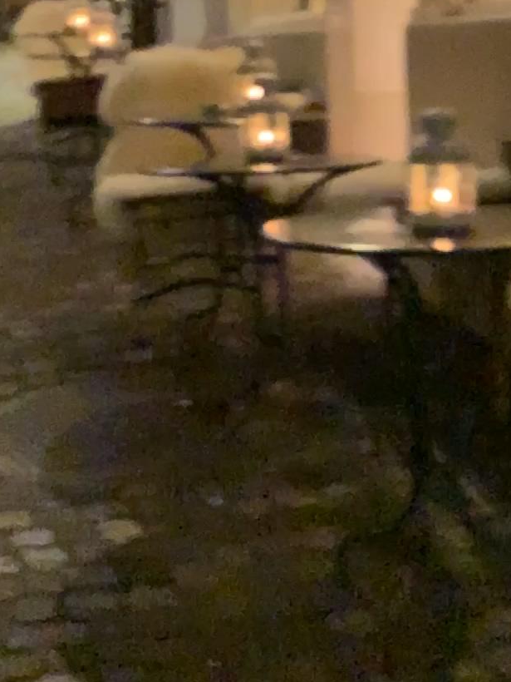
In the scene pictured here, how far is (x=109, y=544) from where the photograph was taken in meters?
2.89

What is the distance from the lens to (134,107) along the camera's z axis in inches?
175

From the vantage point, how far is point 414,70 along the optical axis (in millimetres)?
4185

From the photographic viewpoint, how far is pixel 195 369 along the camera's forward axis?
3905 millimetres

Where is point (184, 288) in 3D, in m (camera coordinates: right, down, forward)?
(-0.25, -0.18, 4.65)

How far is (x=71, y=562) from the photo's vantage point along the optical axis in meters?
2.80

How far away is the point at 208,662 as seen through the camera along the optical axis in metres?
2.45

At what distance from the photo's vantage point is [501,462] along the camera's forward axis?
3.17 m

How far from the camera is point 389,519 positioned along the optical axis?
9.62ft

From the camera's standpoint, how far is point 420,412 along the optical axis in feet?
8.10
